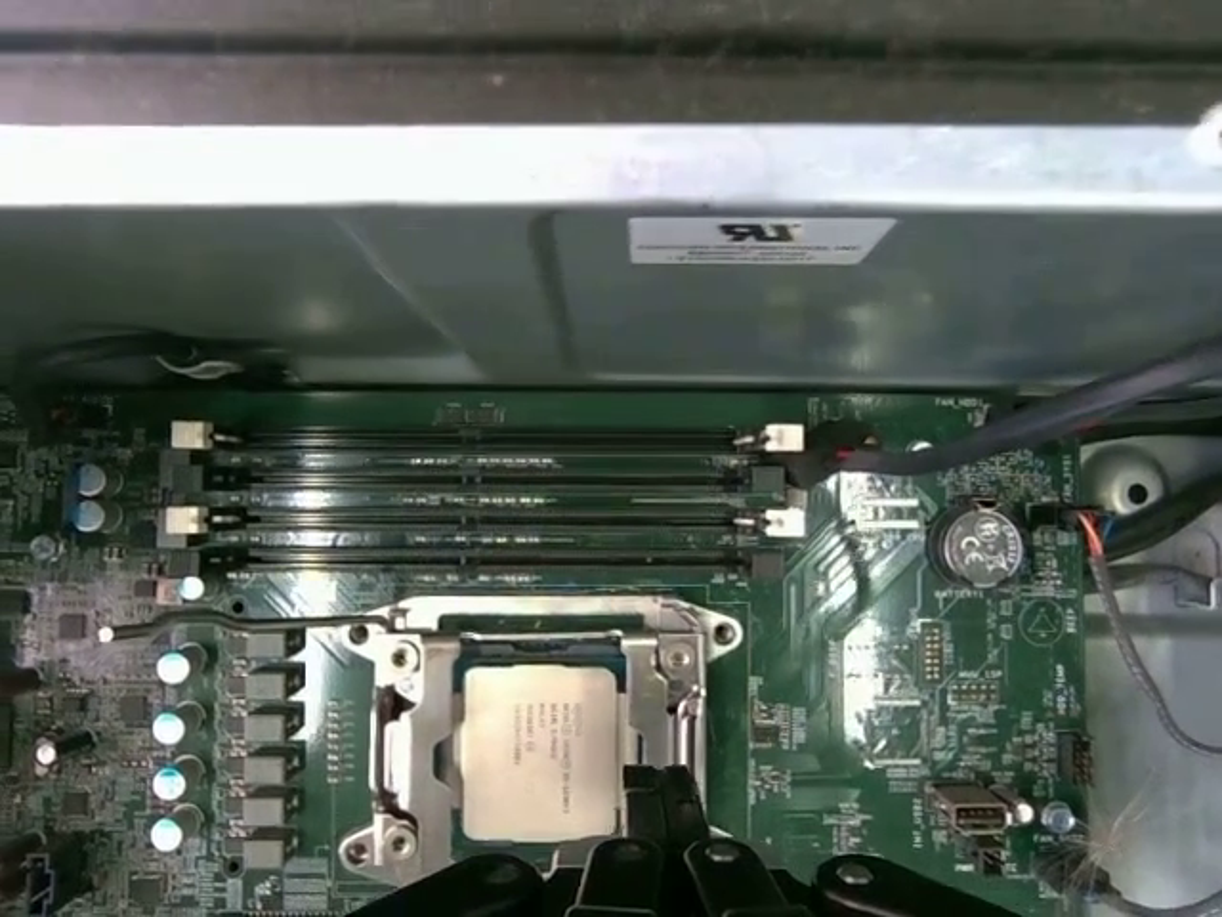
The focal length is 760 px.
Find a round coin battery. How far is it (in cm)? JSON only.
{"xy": [976, 547], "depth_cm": 19.2}
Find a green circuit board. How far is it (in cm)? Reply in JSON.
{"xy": [879, 648], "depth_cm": 19.7}
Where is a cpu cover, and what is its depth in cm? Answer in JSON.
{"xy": [405, 723], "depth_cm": 18.2}
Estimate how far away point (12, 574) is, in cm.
19.5
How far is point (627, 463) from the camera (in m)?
0.196
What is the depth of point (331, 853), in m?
0.192
